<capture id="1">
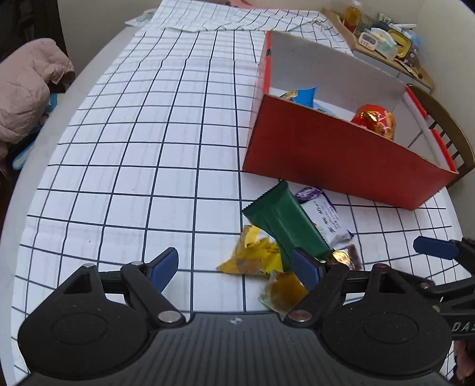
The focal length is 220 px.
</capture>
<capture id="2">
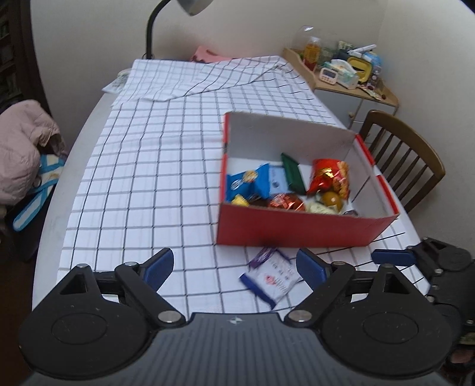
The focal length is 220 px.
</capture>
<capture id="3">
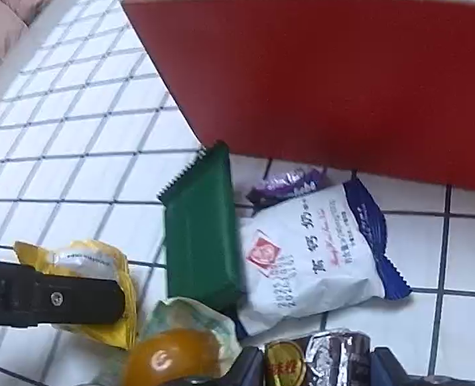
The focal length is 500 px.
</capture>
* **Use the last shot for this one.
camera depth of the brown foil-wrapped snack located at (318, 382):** 12.5 centimeters
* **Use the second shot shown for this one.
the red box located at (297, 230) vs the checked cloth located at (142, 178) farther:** the checked cloth
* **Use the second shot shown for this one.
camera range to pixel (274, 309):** 28.2 centimeters
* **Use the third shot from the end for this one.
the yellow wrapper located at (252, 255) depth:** 17.1 centimeters
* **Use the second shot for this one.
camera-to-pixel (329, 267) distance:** 10.1 centimeters
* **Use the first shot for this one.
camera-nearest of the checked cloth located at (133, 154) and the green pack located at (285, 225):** the green pack
